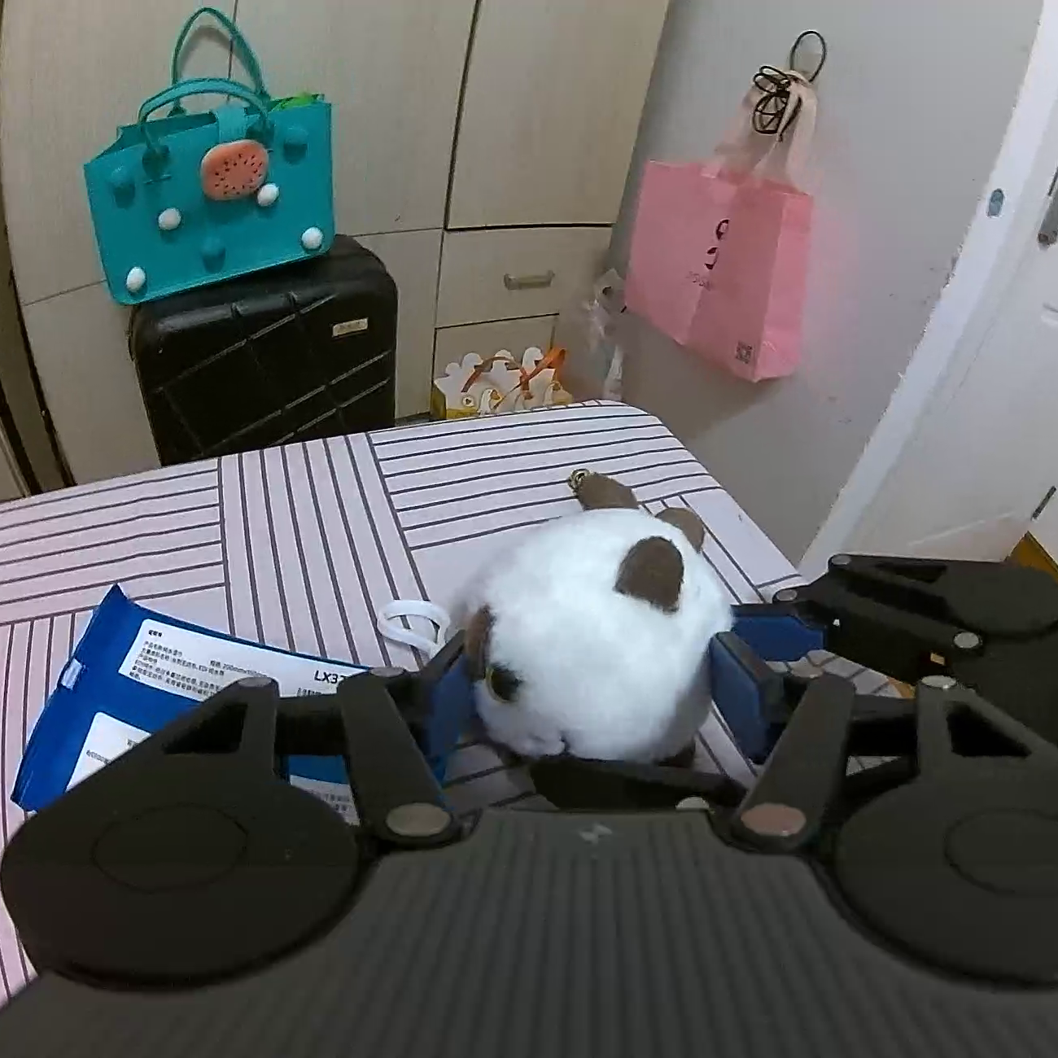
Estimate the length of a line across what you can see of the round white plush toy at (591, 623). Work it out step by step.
Real span ≈ 6.1 cm
Endpoints: (466, 591), (708, 654)
Span in pixels = √((708 - 466)² + (654 - 591)²) = 250 px
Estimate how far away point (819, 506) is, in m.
0.80
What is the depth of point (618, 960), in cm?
4.0
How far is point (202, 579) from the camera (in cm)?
18.5
